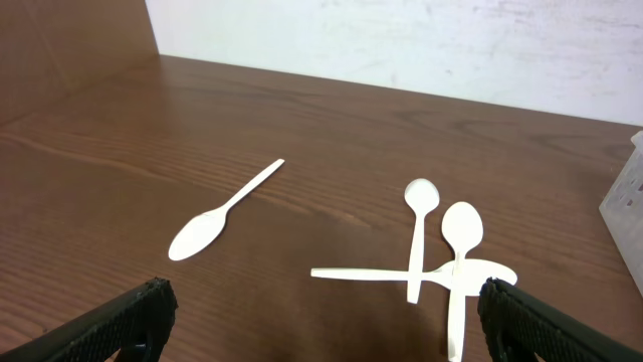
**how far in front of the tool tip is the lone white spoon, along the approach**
around 8.3 inches

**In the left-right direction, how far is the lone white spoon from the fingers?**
4.0 inches to the left

